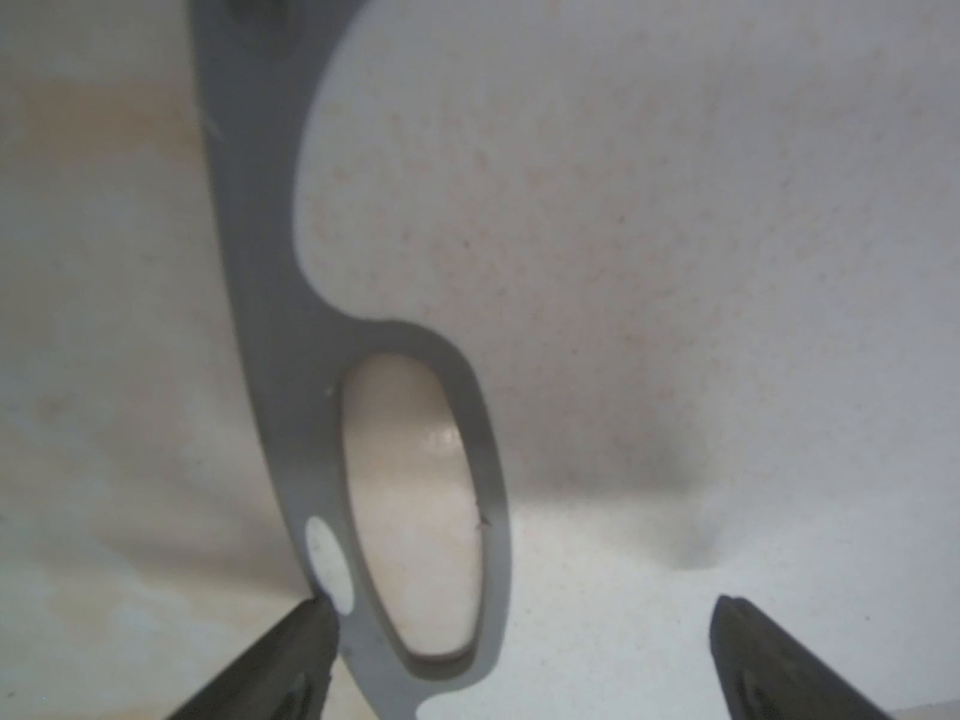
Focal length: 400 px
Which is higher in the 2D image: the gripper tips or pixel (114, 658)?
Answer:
the gripper tips
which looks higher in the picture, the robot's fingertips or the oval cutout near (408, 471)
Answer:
the oval cutout near (408, 471)
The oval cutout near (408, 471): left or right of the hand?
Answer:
left
